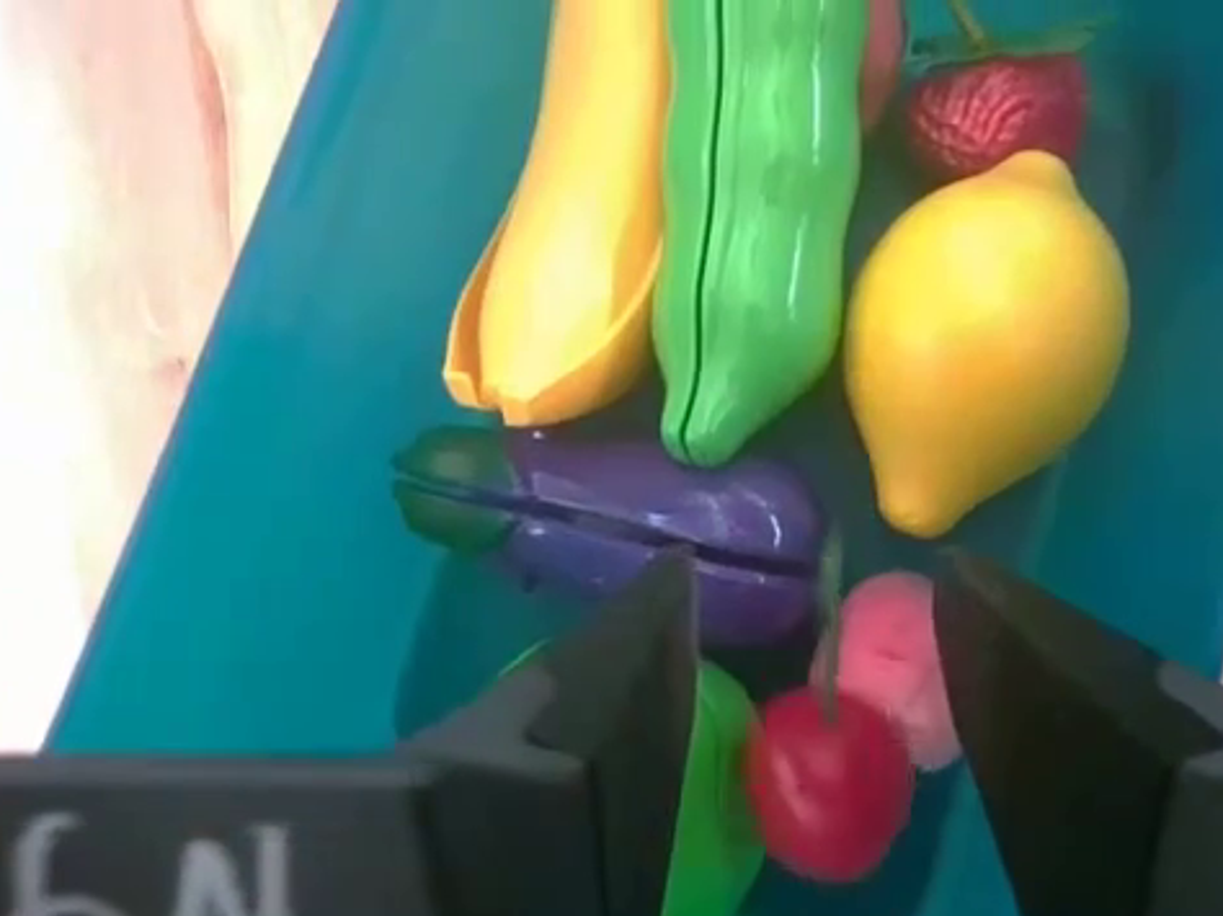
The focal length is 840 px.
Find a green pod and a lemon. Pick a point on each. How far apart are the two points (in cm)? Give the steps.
Green pod: pixel (752, 210), depth ~ 12.9 cm
Lemon: pixel (984, 336), depth ~ 12.4 cm
Gap in the image plane ~ 4.0 cm
Depth gap = 12.9 - 12.4 = 0.5 cm
Distance = sqrt(gap in the image plane**2 + depth gap**2) = sqrt(4.0**2 + 0.5**2) = 4.0 cm
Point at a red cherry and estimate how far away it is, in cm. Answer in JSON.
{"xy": [821, 772], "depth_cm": 12.0}
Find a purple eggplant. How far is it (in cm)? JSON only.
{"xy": [648, 517], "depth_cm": 13.0}
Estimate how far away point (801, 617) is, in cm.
13.4
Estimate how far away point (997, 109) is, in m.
0.137
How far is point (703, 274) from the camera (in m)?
0.129
